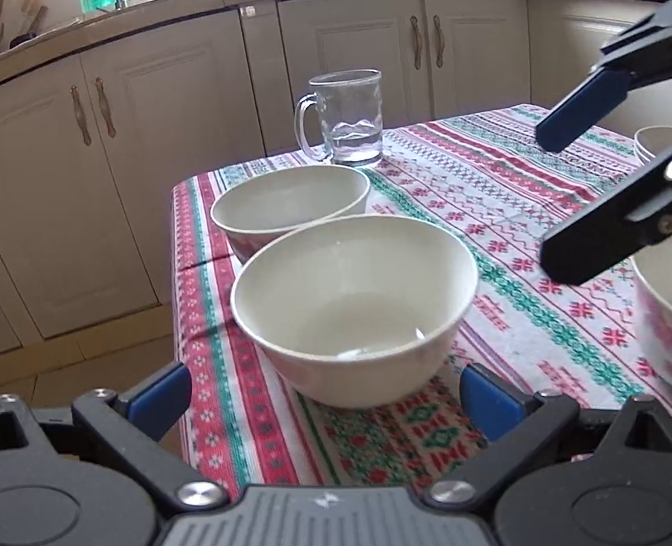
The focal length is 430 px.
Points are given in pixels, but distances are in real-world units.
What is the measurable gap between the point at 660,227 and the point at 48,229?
111.0 cm

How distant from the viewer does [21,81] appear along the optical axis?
2.253ft

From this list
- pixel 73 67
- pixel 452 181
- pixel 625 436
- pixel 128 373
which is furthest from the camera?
pixel 128 373

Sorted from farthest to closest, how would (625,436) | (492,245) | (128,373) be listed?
(128,373) → (492,245) → (625,436)

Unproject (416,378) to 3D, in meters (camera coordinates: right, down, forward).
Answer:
(0.033, 0.042, 0.169)

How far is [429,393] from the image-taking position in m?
0.194

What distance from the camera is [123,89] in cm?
79.9

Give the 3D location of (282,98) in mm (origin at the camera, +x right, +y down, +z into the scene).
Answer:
(-123, -406, 943)

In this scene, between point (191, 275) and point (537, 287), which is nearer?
point (537, 287)

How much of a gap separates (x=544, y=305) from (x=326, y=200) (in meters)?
0.174

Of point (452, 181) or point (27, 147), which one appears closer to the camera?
point (452, 181)

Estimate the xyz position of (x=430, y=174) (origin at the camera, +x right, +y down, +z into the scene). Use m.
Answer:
(0.094, -0.097, 0.413)

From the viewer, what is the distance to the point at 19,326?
3.099 ft

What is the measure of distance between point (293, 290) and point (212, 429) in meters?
0.081

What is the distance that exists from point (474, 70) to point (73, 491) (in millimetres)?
1244

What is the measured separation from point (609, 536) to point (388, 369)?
0.113m

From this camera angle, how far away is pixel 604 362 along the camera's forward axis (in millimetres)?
186

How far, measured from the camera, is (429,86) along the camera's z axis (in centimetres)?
104.7

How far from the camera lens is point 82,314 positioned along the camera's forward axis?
1.005 meters

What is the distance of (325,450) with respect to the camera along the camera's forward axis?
175mm

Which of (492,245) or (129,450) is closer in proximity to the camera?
(129,450)

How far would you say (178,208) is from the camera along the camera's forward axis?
433 millimetres

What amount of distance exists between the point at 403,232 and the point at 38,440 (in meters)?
0.194
